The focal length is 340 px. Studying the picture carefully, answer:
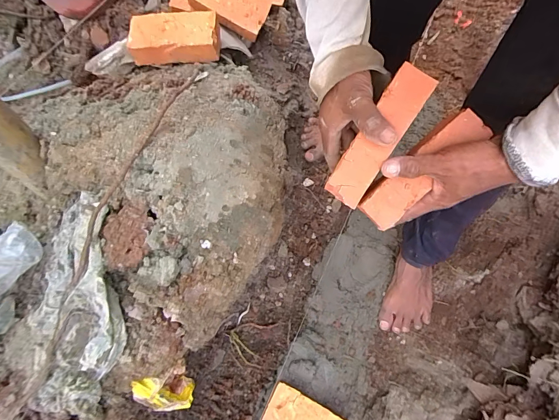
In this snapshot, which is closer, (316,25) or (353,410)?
(316,25)

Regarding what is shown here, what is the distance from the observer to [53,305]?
425 millimetres

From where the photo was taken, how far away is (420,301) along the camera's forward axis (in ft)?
2.323

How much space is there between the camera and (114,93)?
59.7 cm

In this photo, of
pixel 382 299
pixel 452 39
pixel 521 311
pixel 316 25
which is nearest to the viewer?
pixel 316 25

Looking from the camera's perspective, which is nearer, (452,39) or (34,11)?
(34,11)

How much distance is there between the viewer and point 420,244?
659 mm

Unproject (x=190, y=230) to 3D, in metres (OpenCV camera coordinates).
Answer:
(-0.102, 0.023, 0.395)

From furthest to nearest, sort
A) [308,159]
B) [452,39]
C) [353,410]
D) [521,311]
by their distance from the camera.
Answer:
[452,39] → [308,159] → [353,410] → [521,311]

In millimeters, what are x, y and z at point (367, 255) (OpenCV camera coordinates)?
(212, 108, 801)

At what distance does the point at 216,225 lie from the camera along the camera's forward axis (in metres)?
0.398

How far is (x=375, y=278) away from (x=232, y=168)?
1.638 ft

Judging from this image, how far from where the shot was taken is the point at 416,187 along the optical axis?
0.363 meters

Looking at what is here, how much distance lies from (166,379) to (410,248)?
0.501m

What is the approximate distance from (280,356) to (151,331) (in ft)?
1.190

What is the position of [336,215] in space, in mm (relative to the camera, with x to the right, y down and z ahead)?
(139, 14, 819)

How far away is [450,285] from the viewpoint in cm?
70.5

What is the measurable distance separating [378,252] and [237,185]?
50.4 cm

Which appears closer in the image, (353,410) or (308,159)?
(353,410)

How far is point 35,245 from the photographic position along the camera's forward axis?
472mm

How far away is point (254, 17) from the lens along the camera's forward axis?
0.689 m

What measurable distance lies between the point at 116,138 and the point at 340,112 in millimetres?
269

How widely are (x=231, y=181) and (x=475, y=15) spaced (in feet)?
4.119
